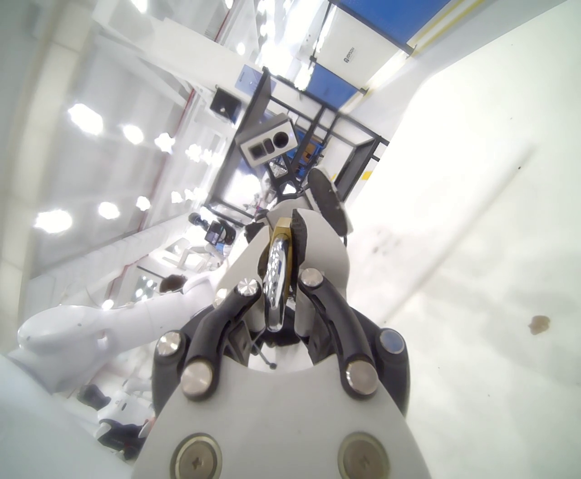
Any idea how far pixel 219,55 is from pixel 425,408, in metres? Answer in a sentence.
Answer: The distance separating pixel 219,55 and pixel 425,408 is roughly 4.470 m.
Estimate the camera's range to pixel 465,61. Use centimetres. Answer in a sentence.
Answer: From the viewpoint of this photo, pixel 465,61 is 35.3 cm away.
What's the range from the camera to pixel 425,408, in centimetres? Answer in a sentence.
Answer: The depth of pixel 425,408 is 18.3 cm.
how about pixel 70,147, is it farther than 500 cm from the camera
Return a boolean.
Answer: False
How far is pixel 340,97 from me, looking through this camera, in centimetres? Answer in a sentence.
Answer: In this image, the depth of pixel 340,97 is roughly 361.8 cm.
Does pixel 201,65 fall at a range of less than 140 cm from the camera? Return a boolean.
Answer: False
